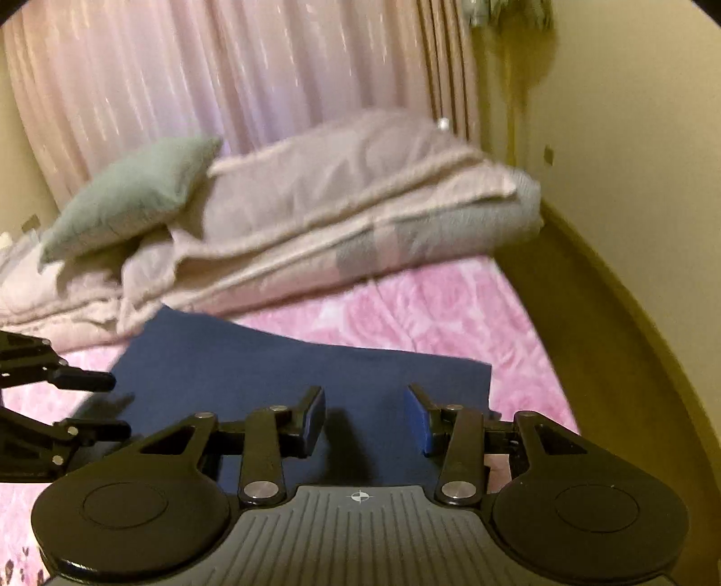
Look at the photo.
Guess how far the surface at (547,108) is from the lens. Answer: 112.2cm
how much behind the surface at (108,274) is the surface at (326,66) Answer: 63.7cm
Ranking the surface at (304,49) and the surface at (456,263) by distance from the camera, which comes out farther? Answer: the surface at (304,49)
